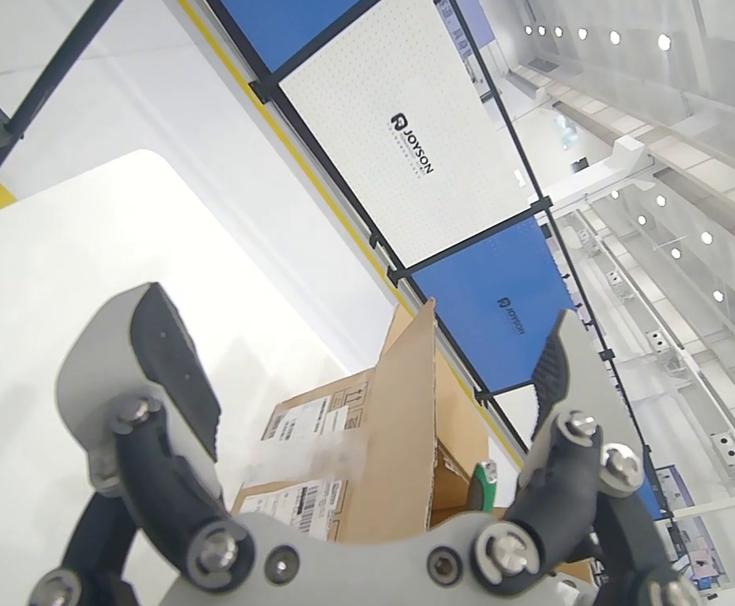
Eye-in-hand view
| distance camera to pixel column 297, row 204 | 218 cm |
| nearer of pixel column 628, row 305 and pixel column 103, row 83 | pixel column 103, row 83 |
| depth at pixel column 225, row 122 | 187 cm |
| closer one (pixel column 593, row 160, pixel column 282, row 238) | pixel column 282, row 238 |
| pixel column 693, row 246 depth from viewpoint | 504 cm |
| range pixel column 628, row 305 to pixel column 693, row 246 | 113 cm |
